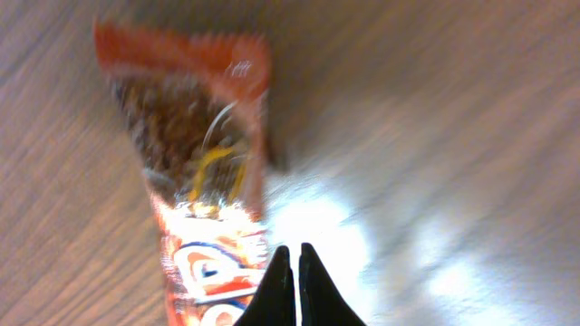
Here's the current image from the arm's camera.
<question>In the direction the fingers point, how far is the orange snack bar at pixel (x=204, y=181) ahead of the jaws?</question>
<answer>It's 1.5 cm.</answer>
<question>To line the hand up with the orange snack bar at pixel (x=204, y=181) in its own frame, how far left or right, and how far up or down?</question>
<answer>The in-plane displacement from the gripper axis to the orange snack bar at pixel (x=204, y=181) amounts to 2.8 cm left and 2.4 cm up.</answer>
